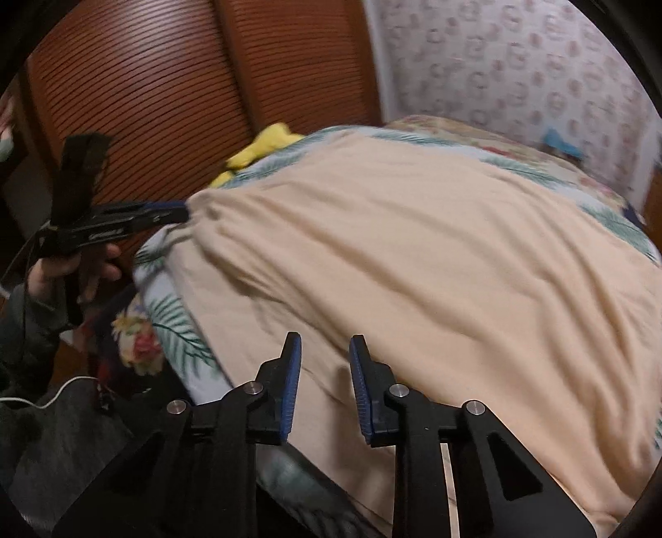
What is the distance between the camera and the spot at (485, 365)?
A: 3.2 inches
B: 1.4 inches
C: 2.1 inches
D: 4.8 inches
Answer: D: 4.8 inches
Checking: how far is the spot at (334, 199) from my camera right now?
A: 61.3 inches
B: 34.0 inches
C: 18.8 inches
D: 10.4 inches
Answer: D: 10.4 inches
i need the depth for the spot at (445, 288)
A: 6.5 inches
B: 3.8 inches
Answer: A: 6.5 inches
